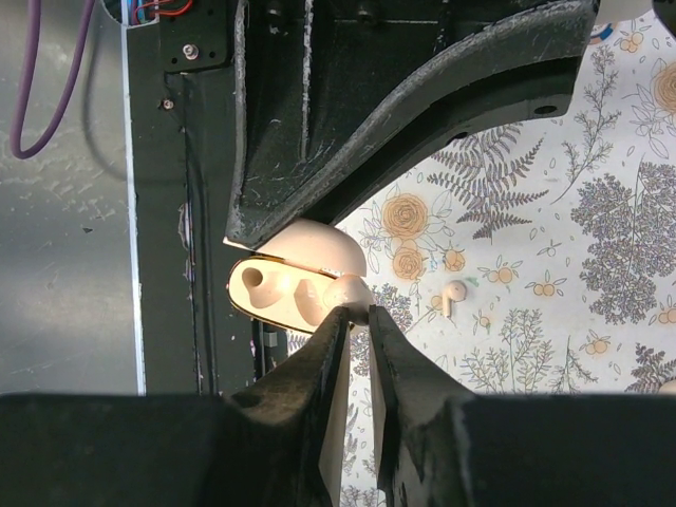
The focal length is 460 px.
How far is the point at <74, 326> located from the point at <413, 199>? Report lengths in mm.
374 millimetres
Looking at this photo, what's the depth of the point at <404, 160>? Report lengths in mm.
163 millimetres
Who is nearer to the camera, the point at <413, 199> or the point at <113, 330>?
the point at <413, 199>
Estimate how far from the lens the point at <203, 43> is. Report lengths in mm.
437 millimetres
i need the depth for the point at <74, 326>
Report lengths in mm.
488 millimetres
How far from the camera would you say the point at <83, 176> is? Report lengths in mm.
482 millimetres
